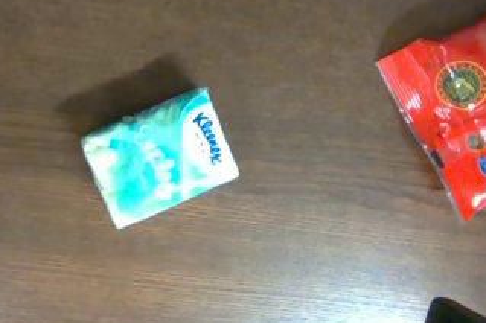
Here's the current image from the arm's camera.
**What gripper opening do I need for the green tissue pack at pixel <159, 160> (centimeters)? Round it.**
The real-world width of the green tissue pack at pixel <159, 160> is close to 7 cm.

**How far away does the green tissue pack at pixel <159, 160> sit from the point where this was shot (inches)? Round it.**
Along the camera's viewing axis, the green tissue pack at pixel <159, 160> is 10 in out.

